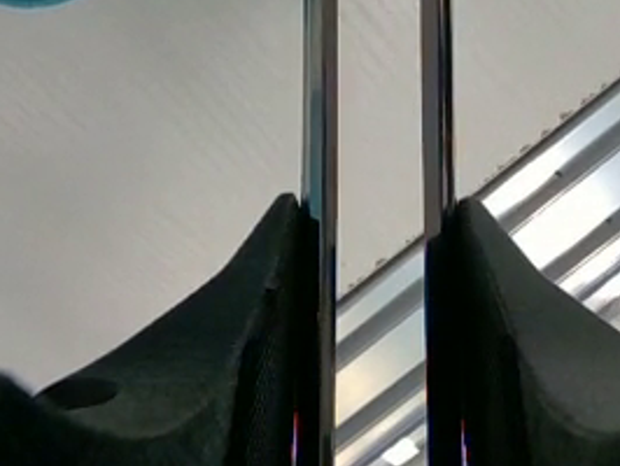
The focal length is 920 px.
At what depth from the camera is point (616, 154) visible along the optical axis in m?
0.321

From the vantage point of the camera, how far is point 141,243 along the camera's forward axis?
323mm

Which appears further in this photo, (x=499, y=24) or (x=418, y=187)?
(x=418, y=187)

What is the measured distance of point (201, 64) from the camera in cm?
29.4

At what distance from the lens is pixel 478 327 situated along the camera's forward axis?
9.7 cm

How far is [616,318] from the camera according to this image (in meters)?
0.352

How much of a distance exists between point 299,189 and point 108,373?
0.760 feet

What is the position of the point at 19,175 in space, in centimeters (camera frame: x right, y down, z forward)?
(-9.4, -1.9, 30.8)

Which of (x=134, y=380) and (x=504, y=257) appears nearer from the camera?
(x=134, y=380)

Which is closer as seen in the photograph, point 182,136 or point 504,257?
point 504,257

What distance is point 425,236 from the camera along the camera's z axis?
327 millimetres

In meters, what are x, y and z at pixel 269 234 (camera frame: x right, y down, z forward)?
(-0.005, 0.000, 0.130)

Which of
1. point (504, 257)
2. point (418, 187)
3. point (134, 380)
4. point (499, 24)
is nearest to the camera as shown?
point (134, 380)

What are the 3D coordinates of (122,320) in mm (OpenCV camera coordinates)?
(-65, 30, 337)

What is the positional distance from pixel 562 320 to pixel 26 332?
270 millimetres

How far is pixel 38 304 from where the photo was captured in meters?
0.331

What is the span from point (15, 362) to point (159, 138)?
0.100 meters

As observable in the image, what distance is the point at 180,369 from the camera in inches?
3.45

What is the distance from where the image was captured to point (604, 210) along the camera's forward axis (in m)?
0.331

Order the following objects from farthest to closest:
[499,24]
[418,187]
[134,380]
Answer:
[418,187] > [499,24] > [134,380]

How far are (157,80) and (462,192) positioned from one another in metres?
0.112

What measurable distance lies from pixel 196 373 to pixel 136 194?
0.235 m

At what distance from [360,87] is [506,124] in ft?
0.177
